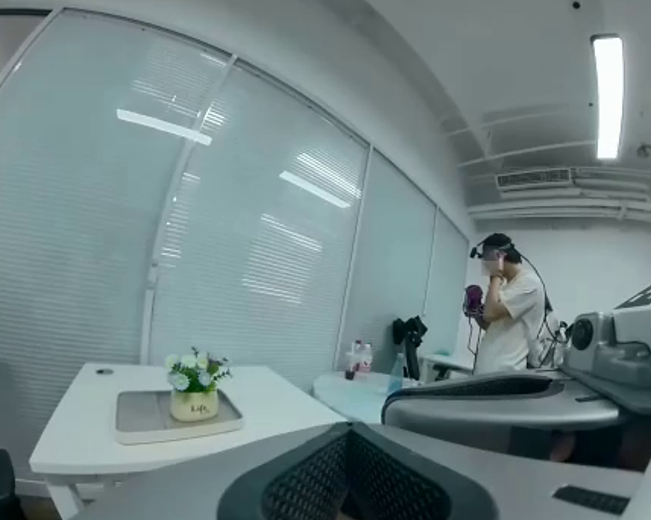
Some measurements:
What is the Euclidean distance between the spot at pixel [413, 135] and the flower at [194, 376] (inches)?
About 102.2 in.
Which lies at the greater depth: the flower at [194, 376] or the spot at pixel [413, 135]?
The spot at pixel [413, 135].
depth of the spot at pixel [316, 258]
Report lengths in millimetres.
About 1414 mm.
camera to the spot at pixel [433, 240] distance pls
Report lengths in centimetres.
About 232.8 cm.
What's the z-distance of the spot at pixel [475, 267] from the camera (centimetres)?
About 288.1 cm.
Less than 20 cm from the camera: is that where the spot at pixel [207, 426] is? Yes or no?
No.
